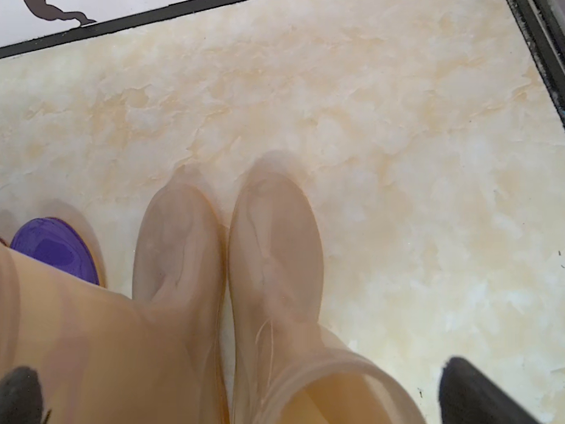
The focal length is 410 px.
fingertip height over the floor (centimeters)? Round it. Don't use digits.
thirty centimetres
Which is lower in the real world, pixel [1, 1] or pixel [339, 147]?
pixel [339, 147]
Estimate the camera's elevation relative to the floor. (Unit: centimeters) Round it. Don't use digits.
forty centimetres
